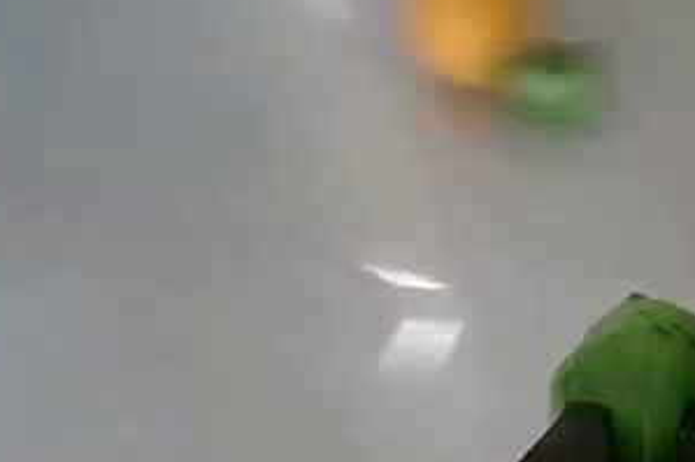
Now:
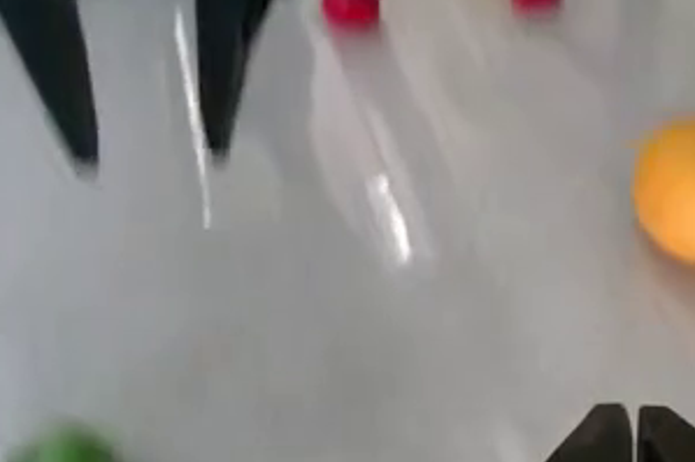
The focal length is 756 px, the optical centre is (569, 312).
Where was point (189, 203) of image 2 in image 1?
out of view
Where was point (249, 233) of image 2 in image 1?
[37, 16]
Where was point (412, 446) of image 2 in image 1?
[185, 253]
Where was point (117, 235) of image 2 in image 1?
out of view
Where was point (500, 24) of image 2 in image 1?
out of view
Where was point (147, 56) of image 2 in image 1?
out of view
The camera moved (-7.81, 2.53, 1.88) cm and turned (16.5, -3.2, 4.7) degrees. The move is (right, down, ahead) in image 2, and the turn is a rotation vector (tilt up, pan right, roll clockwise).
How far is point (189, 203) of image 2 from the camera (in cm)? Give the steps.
Match in image 1: out of view, so can't triangulate
Depth by eye ≈ 37.4 cm
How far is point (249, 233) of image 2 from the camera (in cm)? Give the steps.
Match in image 1: (37, 16)
Lens distortion: too large to triangulate
Depth by eye ≈ 36.1 cm
